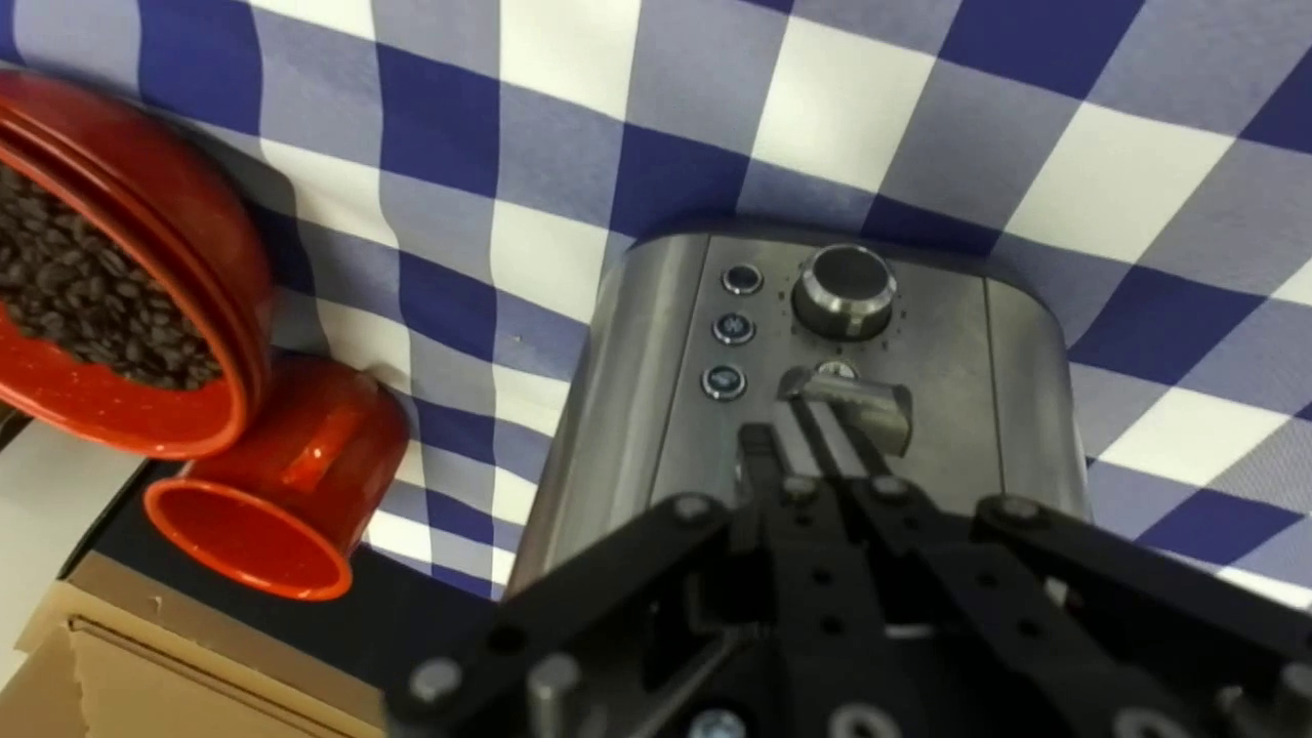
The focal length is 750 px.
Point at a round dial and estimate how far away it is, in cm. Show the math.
Pixel: (848, 288)
Edge pixels: (797, 282), (893, 302)
Apparent size = √((893 - 797)² + (302 - 282)²) = 98 px
True size ≈ 2.7 cm
Depth = focal length · true size / apparent size = 750 · 2.7 / 98 = 20.7 cm
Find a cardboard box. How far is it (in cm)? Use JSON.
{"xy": [154, 667], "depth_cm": 76.3}
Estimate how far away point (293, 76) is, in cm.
24.9
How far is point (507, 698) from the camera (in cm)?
8.3
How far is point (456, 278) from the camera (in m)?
0.303
